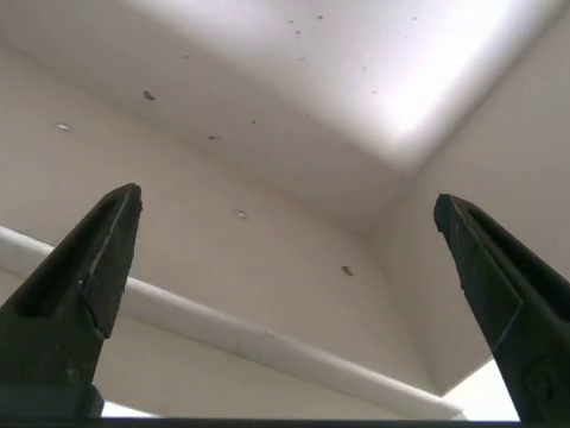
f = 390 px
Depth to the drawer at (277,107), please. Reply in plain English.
From the lens, the drawer at (277,107) is about 23.9 cm away.
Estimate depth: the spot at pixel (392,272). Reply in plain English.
Seen from the camera, the spot at pixel (392,272) lies at a depth of 23.9 cm.
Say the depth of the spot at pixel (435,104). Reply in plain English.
The camera is separated from the spot at pixel (435,104) by 24.3 cm.
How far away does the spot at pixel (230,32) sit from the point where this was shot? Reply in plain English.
From the lens, the spot at pixel (230,32) is about 21.5 cm away.
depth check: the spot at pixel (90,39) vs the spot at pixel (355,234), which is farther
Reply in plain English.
Comparing how far the spot at pixel (90,39) and the spot at pixel (355,234) are from the camera, the farther is the spot at pixel (355,234).
